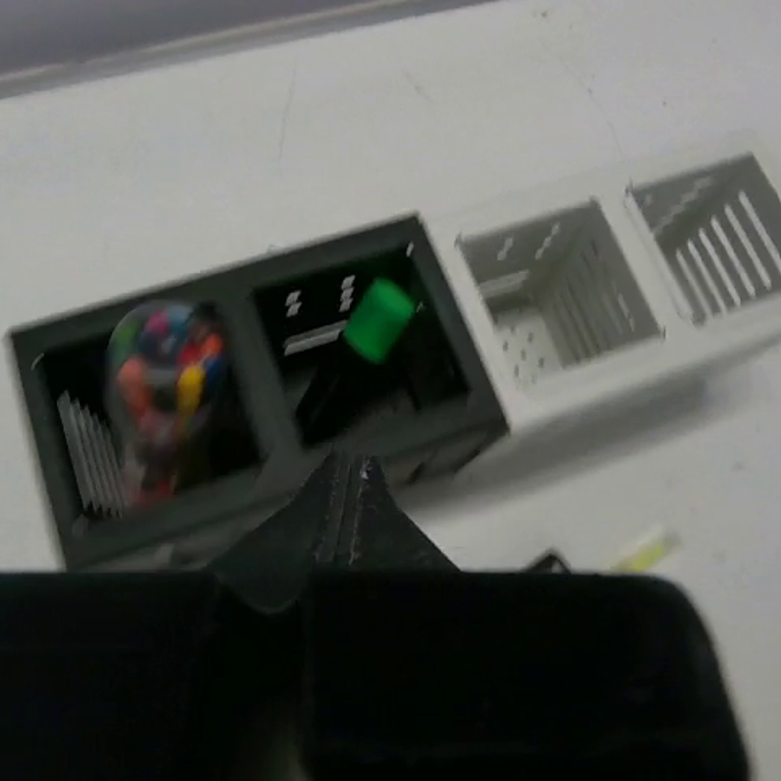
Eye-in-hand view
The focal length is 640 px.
> Set the gripper width for the green cap located at (383,313): how wide is it? Answer in a sentence.
Width-wise, the green cap located at (383,313) comes in at 26mm.
> So how far away from us is the green cap located at (383,313) in this picture? Answer in a sentence.
The z-distance from the camera to the green cap located at (383,313) is 303mm.
> How far does the green cap located at (383,313) extend at its longest? Answer in a sentence.
The true length of the green cap located at (383,313), not its pixel size, is 38mm.
